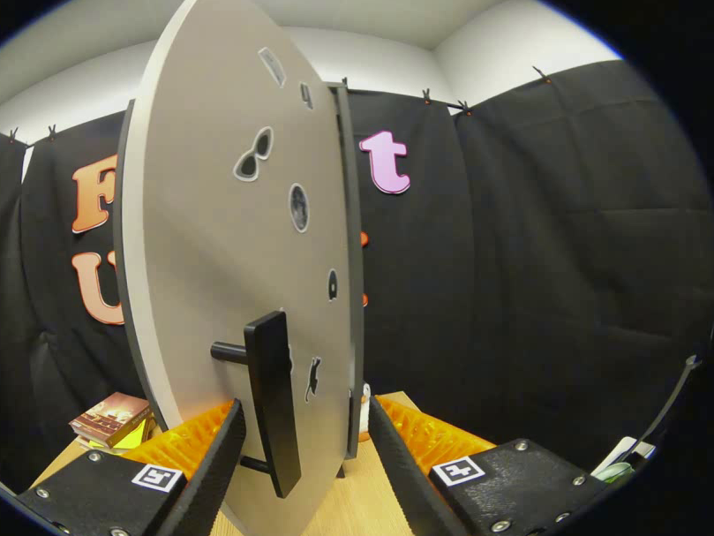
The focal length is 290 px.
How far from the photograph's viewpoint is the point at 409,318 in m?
1.055

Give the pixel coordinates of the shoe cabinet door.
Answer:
(227, 245)

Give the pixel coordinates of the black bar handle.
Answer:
(273, 396)

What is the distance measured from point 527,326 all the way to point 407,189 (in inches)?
29.16

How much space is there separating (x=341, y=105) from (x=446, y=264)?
0.812 m

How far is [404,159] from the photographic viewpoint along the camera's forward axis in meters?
1.040

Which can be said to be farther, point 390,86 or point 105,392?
point 390,86

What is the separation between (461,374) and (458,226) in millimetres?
703

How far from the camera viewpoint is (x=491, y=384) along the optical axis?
3.389 ft

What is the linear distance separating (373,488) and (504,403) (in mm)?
751

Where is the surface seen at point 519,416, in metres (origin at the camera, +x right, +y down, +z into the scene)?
(0.698, 0.655, 0.887)

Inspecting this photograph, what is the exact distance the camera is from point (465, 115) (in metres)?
1.096

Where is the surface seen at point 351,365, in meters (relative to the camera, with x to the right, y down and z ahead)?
(-0.004, 0.180, 0.445)

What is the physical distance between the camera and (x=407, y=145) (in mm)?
1044

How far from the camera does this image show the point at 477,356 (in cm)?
110.2

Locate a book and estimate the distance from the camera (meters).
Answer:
(112, 419), 0.474 meters

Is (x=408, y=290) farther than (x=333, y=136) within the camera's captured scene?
Yes

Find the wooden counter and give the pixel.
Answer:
(350, 519)

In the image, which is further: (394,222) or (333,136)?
(394,222)

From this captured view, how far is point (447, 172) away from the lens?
1084 millimetres

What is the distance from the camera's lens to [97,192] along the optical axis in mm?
705
